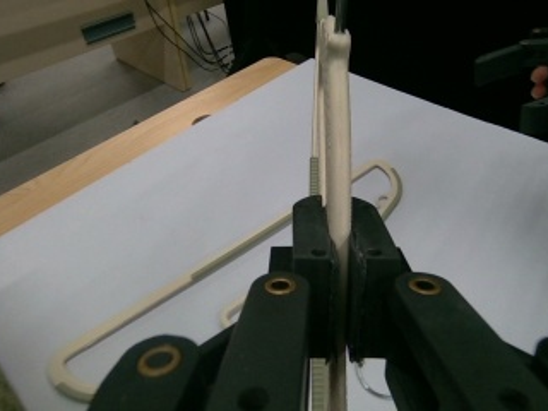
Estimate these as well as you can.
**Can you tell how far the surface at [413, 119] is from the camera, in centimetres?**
The depth is 55.2 cm.

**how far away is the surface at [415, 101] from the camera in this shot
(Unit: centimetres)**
Roughly 58.4 cm from the viewpoint.

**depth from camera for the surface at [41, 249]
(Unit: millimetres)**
Looks like 403 mm.

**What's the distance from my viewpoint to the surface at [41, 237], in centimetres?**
Roughly 41.4 cm from the viewpoint.

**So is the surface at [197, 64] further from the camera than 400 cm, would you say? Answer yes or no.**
no

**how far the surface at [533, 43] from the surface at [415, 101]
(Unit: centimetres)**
About 28.3 cm.

